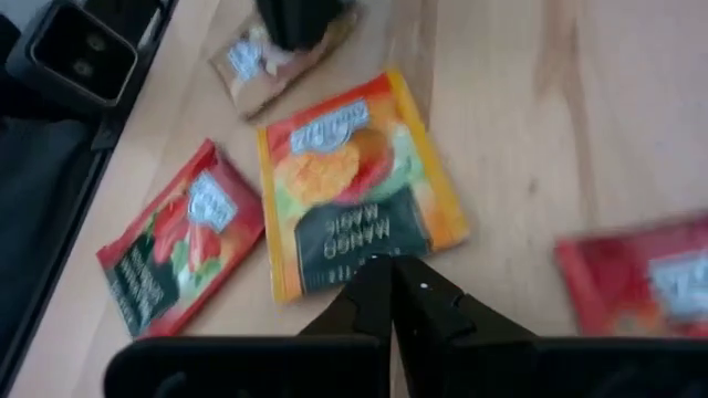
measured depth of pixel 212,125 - 176 mm
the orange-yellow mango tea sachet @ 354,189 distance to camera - 123 mm
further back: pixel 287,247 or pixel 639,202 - pixel 287,247
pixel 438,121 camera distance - 126 mm
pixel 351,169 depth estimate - 127 mm
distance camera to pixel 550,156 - 105 mm
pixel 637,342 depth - 36 mm
